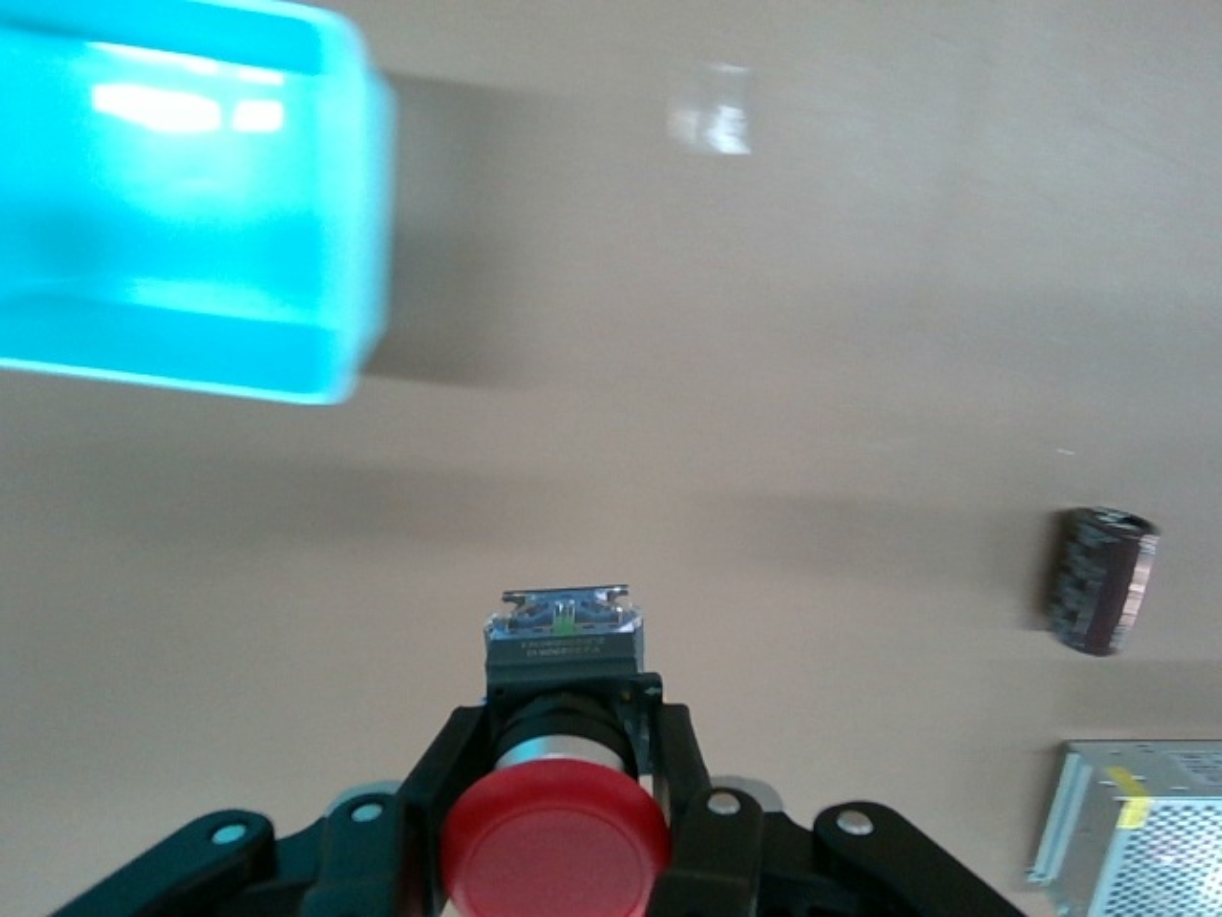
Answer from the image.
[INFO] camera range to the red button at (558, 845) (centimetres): 12
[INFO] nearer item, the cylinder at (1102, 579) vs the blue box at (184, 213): blue box
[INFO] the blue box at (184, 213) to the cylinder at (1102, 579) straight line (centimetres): 40
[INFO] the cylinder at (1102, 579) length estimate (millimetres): 63
